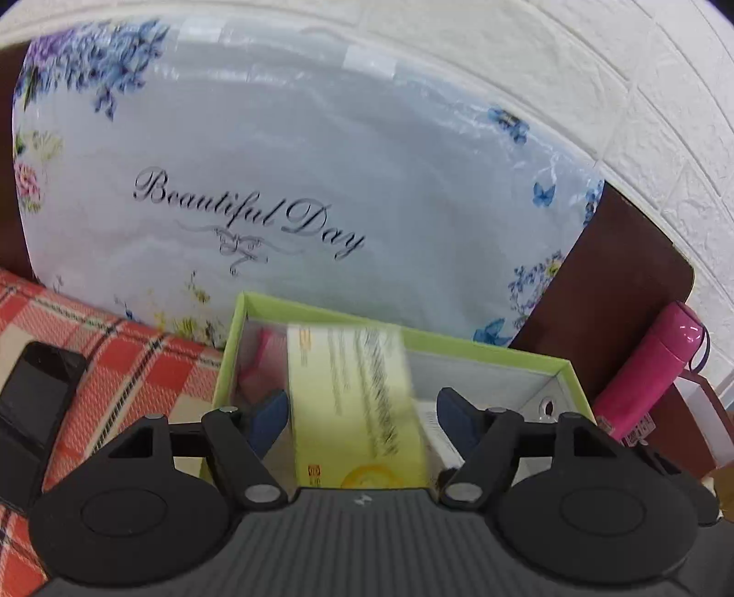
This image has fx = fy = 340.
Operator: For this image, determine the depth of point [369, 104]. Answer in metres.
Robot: It's about 0.172 meters away.
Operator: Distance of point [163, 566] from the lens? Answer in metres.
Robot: 0.035 meters.
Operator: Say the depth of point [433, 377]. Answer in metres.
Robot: It's 0.257 meters away.
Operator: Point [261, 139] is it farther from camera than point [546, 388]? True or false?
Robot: False
